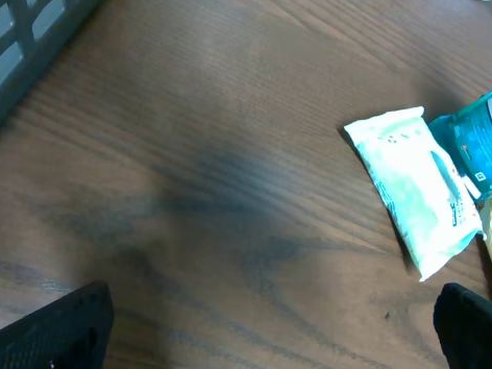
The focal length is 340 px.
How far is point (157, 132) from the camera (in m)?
0.209
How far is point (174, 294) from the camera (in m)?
0.183
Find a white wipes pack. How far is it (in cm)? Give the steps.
Location: (411, 169)
Edges: (383, 115), (454, 254)
Span in the image = √((454 - 383)² + (254 - 115)²) = 156 px
Physical span ≈ 11.4 cm
Depth = focal length · physical span / span in the image = 340 · 11.4 / 156 = 24.8 cm
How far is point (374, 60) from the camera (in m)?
0.313
